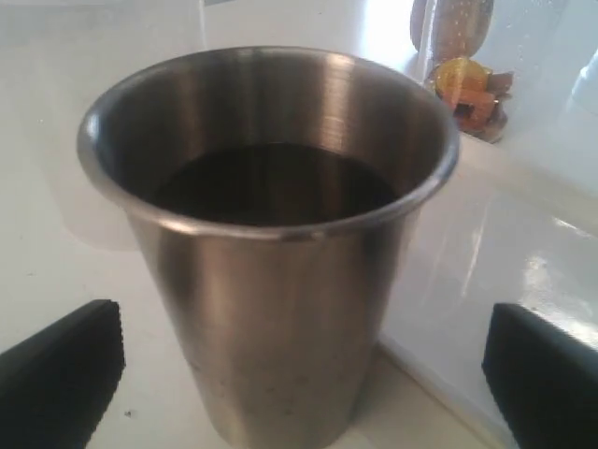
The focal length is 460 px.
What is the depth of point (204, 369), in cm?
12.4
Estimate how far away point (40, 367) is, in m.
0.085
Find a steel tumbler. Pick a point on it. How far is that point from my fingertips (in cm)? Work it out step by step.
Where the fingertips would meet: at (303, 326), depth ≈ 12.0 cm
Steel tumbler: at (272, 253), depth ≈ 8.0 cm
Ahead = object depth - fingertip depth = 8.0 - 12.0 = -4.0 cm
Right of the fingertips ≈ -0.6 cm
Down from the fingertips ≈ -2.3 cm
Straight-line distance = √(ahead² + right² + down²) = √((-4.0)² + (-0.6)² + (-2.3)²) = 4.7 cm
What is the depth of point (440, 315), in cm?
21.1
